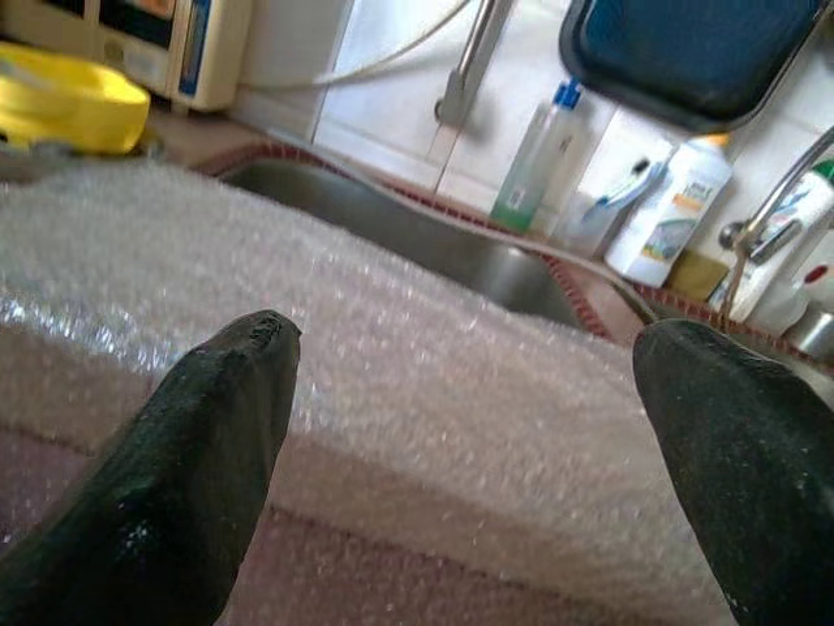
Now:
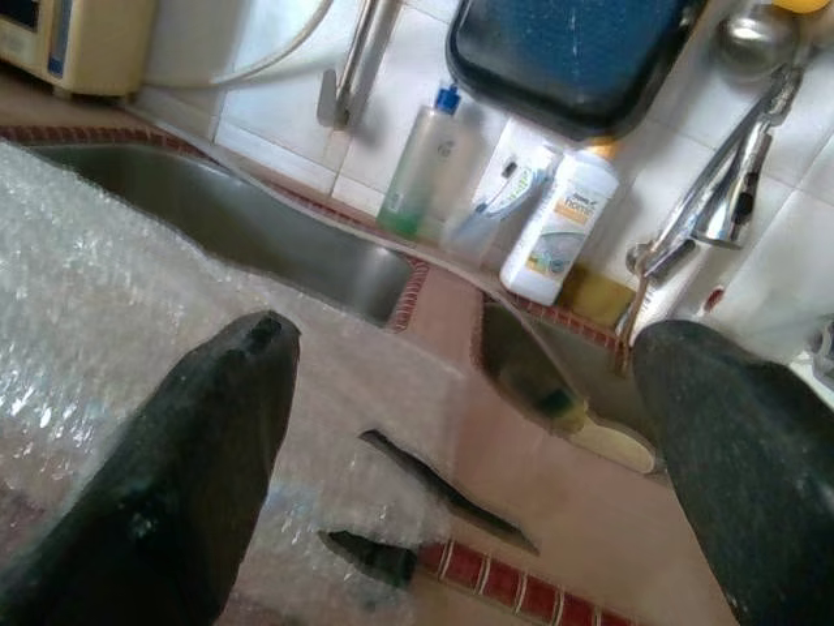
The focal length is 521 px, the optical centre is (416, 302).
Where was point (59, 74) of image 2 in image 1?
[191, 94]
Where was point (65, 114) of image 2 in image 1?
[203, 135]
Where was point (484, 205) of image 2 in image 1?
[605, 199]
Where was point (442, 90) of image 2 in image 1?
[563, 87]
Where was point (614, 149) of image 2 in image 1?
[728, 138]
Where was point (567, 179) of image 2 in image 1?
[687, 170]
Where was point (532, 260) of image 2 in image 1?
[647, 247]
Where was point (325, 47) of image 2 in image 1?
[435, 45]
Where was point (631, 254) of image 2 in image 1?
[723, 232]
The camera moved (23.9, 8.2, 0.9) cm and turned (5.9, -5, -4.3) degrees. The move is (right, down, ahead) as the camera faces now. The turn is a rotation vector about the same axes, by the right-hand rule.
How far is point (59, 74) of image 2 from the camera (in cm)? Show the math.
Match in image 1: (191, 94)
Lens distortion: small
With the camera's turn undone = (191, 94) rotated by (-5.9, 5, 4.3) degrees = (263, 146)
Parallax in x = 263 - 59 = 204 px
Pixels from centre = 263 - 416 = -153 px
Depth = (focal length · move right - pixels from centre · move ahead) / parallax = (521 · 23.9 - (-153) · 0.9) / 204 = (12451.9 - (-137.7)) / 204 = 12589.6 / 204 = 61.7 cm
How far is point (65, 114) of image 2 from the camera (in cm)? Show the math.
Match in image 1: (203, 135)
Lens distortion: small
With the camera's turn undone = (203, 135) rotated by (-5.9, 5, 4.3) degrees = (270, 184)
Parallax in x = 270 - 65 = 205 px
Pixels from centre = 270 - 416 = -146 px
Depth = (focal length · move right - pixels from centre · move ahead) / parallax = (521 · 23.9 - (-146) · 0.9) / 205 = (12451.9 - (-131.4)) / 205 = 12583.3 / 205 = 61.4 cm
